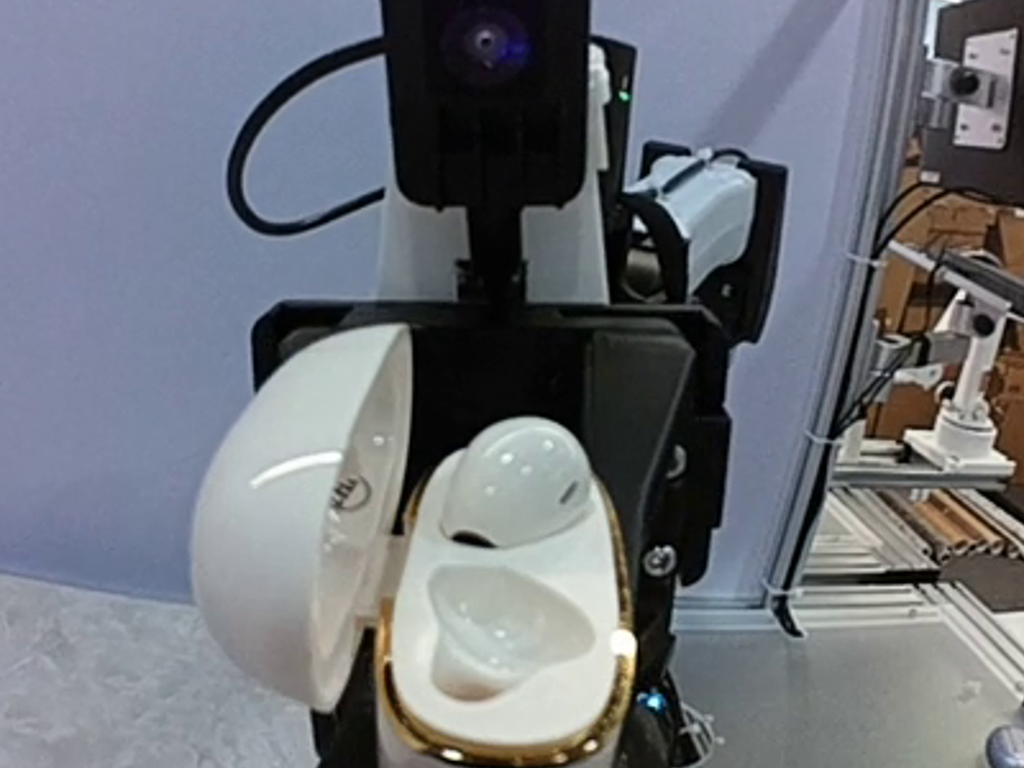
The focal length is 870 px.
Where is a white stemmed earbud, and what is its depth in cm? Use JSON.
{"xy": [520, 490], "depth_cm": 8.6}
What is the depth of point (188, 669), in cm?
64.4
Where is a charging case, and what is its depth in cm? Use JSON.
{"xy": [503, 643], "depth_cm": 7.2}
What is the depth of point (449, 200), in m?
0.156
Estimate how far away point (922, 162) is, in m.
0.765
